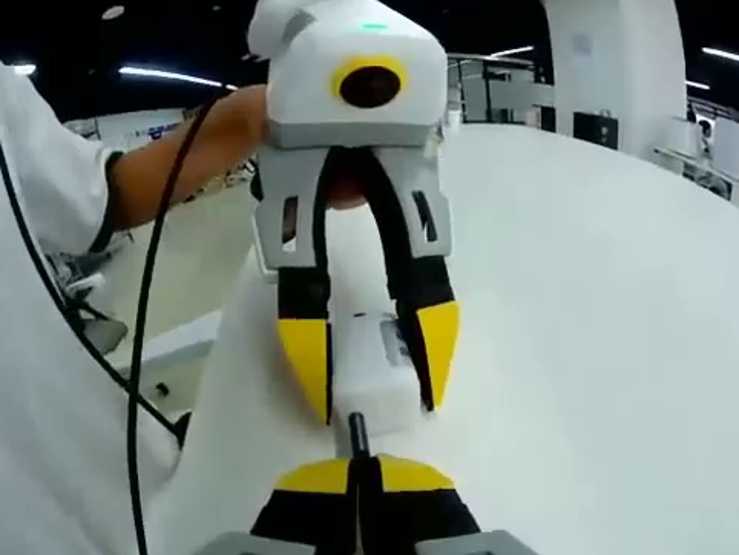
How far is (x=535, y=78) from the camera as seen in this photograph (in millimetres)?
2915

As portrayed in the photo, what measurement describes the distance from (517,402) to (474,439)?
0.031m

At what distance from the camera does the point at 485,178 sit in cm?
49.4

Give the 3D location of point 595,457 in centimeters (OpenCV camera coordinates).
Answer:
(10.2, 7.6, 10.1)

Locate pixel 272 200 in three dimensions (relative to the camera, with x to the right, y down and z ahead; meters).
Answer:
(-0.044, -0.037, 0.143)

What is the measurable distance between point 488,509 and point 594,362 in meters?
0.108

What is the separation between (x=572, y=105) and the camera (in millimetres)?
2464

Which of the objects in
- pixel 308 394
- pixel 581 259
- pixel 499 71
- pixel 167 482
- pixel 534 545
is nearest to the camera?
pixel 534 545

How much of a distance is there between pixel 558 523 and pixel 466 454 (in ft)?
0.173

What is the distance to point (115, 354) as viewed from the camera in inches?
14.54

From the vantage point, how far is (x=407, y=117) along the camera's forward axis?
0.426 ft

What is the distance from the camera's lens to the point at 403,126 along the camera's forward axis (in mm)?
136

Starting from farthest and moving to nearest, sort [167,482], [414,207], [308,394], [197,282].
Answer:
[197,282], [167,482], [414,207], [308,394]

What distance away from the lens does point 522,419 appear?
0.129 m

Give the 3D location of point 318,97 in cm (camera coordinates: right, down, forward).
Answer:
(-1.9, -7.1, 11.2)

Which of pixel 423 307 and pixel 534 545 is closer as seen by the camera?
pixel 534 545

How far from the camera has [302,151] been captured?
145mm

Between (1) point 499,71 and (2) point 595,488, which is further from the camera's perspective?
(1) point 499,71

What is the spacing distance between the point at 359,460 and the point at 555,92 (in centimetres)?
387.5

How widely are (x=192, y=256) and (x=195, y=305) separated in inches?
32.98

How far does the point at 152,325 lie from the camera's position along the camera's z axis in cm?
155.0

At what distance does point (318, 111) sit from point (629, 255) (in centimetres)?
31.0

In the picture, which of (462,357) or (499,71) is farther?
(499,71)
